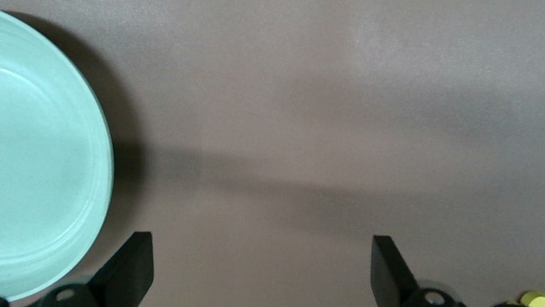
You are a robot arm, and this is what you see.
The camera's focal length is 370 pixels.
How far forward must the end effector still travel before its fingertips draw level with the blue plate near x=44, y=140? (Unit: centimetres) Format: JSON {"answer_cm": 9.1}
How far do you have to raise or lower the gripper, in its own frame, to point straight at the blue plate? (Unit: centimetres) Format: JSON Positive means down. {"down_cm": -3.6}
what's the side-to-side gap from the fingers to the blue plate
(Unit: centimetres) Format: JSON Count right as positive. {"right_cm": -15.5}
